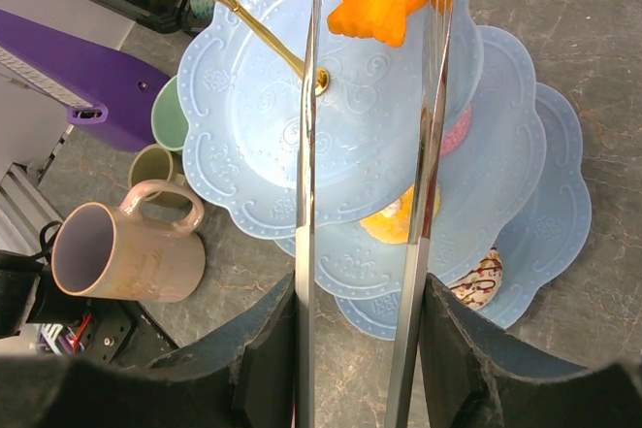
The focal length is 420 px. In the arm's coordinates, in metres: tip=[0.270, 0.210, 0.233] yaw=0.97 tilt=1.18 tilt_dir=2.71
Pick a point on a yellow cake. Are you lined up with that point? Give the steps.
Yellow cake: at (386, 223)
Going straight down, the gripper lands at: (361, 281)
Error right in the image ≈ -0.024 m (measured parallel to the ground, though from here the point appears right of the landing spot)
Error up in the image ≈ 0.049 m
Image right, in the arm's axes = (cos(yaw), sin(yaw)) = (cos(0.97), sin(0.97)) = (0.565, 0.825)
Image up, in the arm's axes = (-sin(yaw), cos(yaw)) = (-0.825, 0.565)
Move = error right * image right + error up * image up = -0.024 * (0.565, 0.825) + 0.049 * (-0.825, 0.565) = (-0.054, 0.008) m
Target = tip + move = (0.270, 0.210) + (-0.054, 0.008) = (0.216, 0.218) m
Distance to move = sqrt((-0.054)^2 + 0.008^2) = 0.055 m
Lined up (within 0.02 m)? 0.055 >= 0.02, so no
